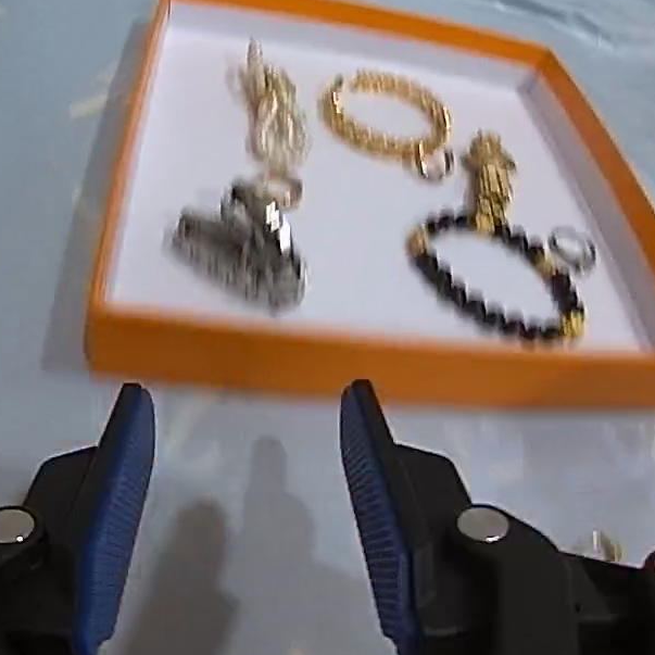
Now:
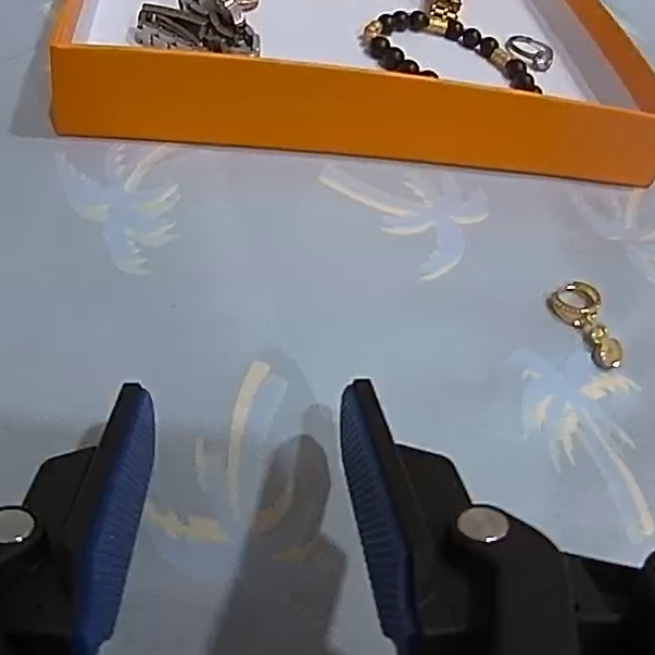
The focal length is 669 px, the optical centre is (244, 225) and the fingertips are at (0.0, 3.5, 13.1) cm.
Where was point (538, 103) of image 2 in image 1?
[586, 360]
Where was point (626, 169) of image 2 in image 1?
out of view
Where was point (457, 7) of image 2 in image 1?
[504, 203]
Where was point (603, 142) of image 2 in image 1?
[640, 381]
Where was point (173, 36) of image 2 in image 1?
[213, 254]
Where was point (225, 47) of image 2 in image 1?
[269, 275]
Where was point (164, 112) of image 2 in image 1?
[205, 360]
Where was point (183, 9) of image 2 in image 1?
[225, 223]
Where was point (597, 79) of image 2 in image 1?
[640, 291]
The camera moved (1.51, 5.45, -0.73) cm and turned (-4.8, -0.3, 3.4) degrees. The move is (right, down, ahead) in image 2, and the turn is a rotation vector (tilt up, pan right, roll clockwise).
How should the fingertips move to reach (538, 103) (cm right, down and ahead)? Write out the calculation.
Match in image 1: (586, 360)
Lens distortion: too large to triangulate
Depth: about 18.3 cm
Right of the camera: about 8.7 cm
Down from the camera: about -3.6 cm
From the fingertips = (right, down, depth) - fingertips = (8.7, -3.6, 18.3) - (0.0, 3.5, 13.1) = (8.7, -7.1, 5.2) cm
Between the fingers? no
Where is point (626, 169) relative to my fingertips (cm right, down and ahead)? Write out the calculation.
Match in image 1: out of view, so can't triangulate
Depth: about 20.5 cm
Right of the camera: about 13.3 cm
Down from the camera: about -1.9 cm
From the fingertips = (right, down, depth) - fingertips = (13.3, -1.9, 20.5) - (0.0, 3.5, 13.1) = (13.3, -5.4, 7.4) cm
Between the fingers? no
